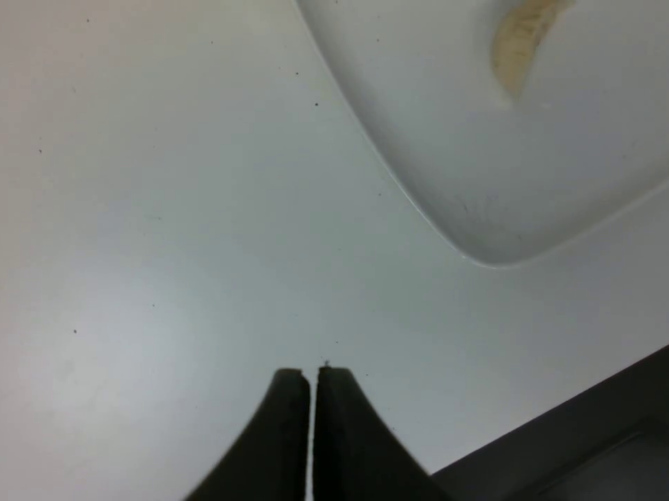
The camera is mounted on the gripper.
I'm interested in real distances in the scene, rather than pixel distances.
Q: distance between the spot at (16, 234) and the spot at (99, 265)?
4 centimeters
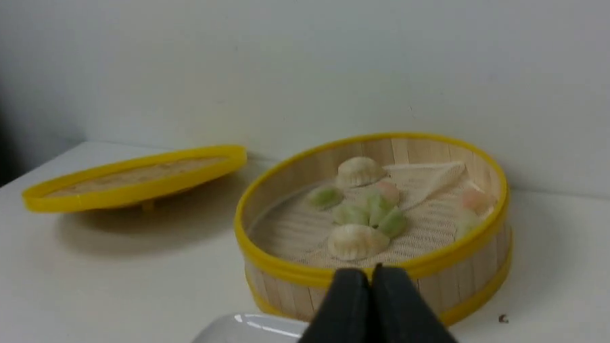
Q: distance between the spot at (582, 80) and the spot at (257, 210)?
35 centimeters
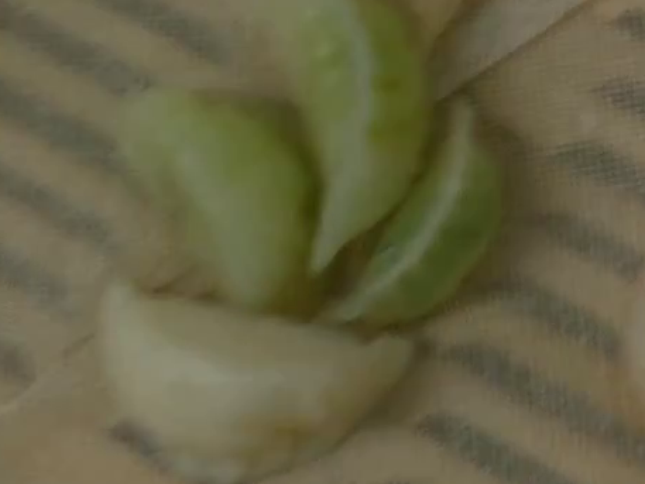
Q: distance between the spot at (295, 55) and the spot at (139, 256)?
5 centimeters
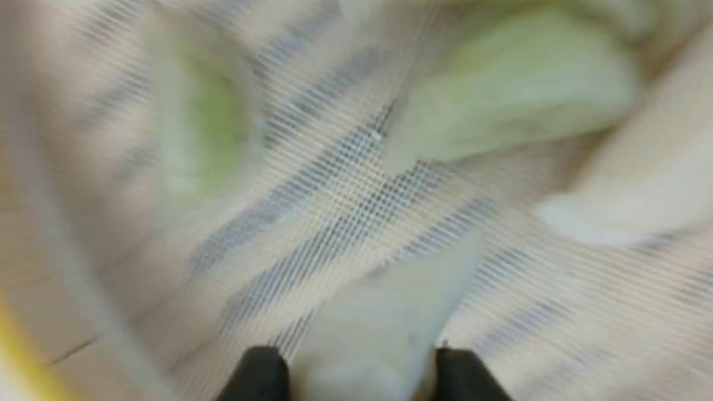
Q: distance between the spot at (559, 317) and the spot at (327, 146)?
7 centimeters
